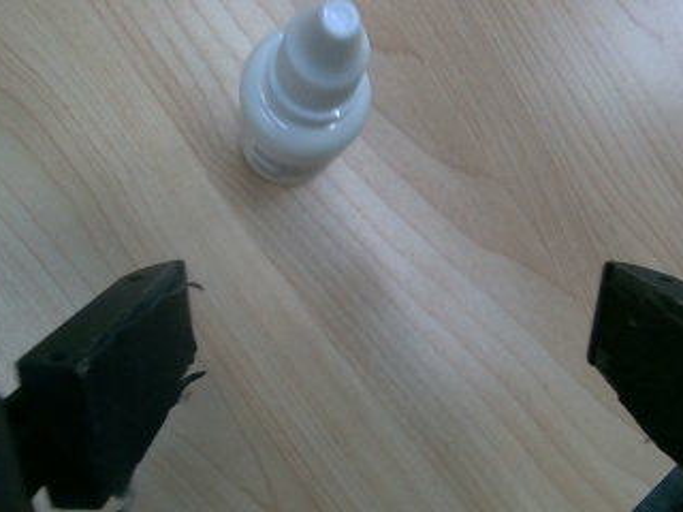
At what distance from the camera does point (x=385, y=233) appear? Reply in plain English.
160mm or so.
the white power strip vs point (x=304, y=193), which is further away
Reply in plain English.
The camera can't see the white power strip from here.
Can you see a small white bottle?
yes
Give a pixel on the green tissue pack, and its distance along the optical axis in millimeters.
I don't see any green tissue pack in this image.
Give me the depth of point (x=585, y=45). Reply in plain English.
Somewhere near 177mm.
